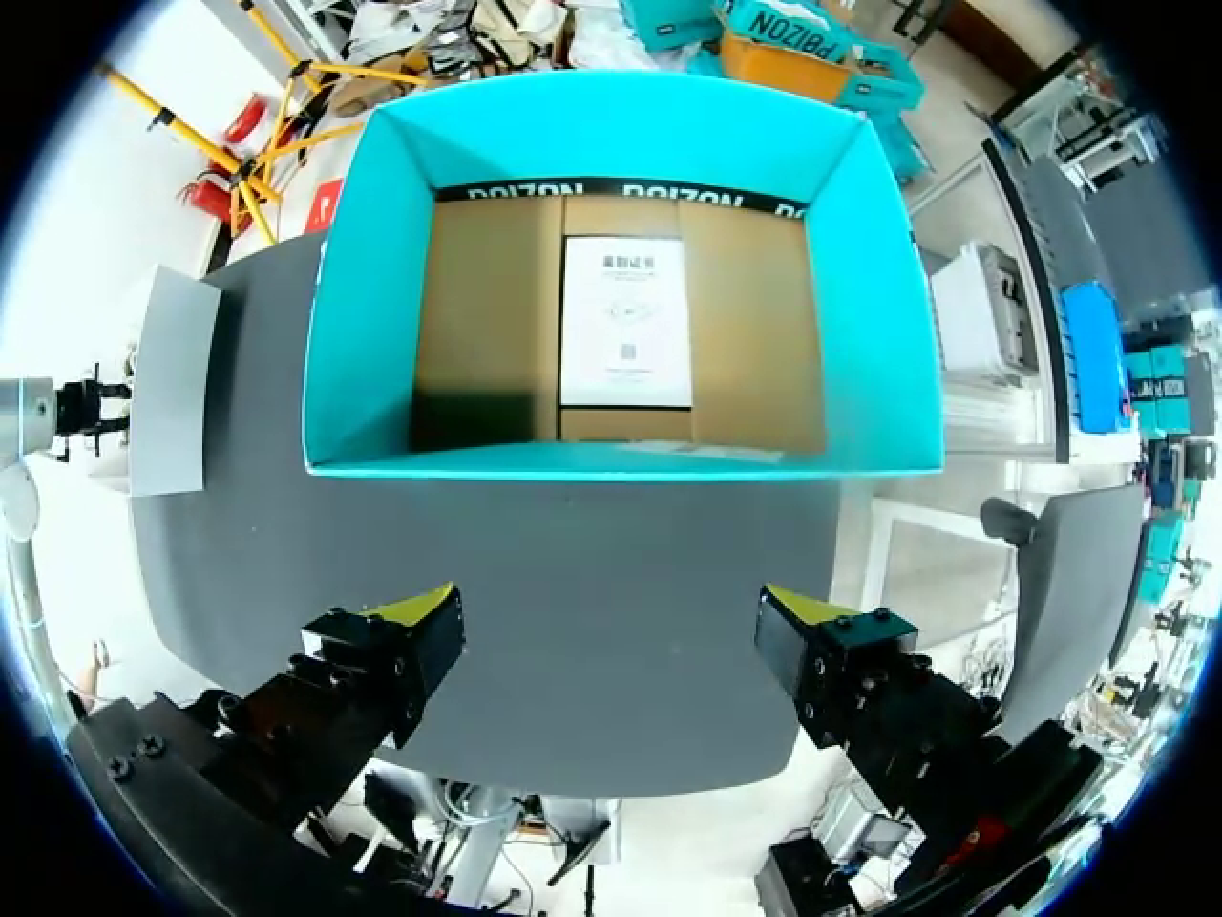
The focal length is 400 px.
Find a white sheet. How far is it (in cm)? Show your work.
Location: (627, 323)
Opposite edges: (562, 322), (688, 322)
Apparent size = 688 - 562 = 126 px
Actual size ≈ 11.3 cm
Distance = focal length × actual size / apparent size = 400 × 11.3 / 126 = 35.9 cm
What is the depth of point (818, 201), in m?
0.304
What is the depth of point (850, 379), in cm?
30.5
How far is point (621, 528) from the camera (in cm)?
35.0
